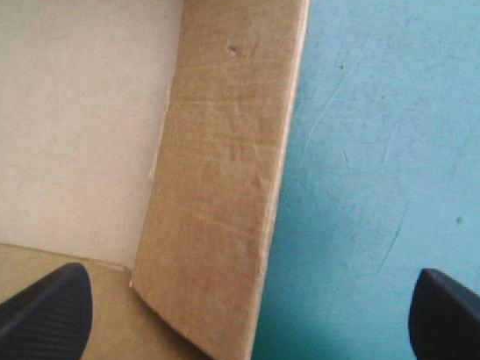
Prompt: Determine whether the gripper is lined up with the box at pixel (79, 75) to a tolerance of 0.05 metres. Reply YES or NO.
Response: NO

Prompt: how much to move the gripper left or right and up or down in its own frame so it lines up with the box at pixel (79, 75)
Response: 0.108 metres to the left; 0.039 metres up

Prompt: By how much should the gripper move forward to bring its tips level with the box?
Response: 0.179 metres

